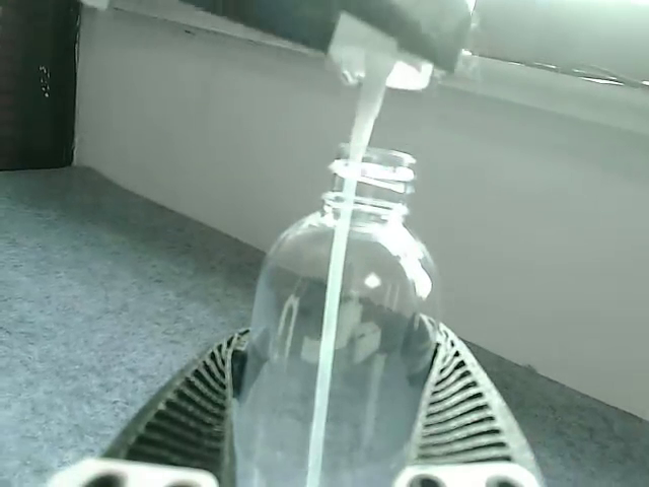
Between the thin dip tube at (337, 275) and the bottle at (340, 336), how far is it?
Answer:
It's about 1.4 cm.
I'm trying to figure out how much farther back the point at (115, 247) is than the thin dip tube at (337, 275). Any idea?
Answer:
Just about 40.2 cm.
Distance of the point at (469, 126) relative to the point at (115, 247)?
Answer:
The distance is about 39.2 cm.
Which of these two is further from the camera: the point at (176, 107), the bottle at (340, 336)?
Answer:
The point at (176, 107) is the farther one.
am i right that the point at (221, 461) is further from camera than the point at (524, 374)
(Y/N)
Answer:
N
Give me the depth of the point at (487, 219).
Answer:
I'd say 44.8 cm.
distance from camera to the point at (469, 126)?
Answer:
43.7 cm, roughly.
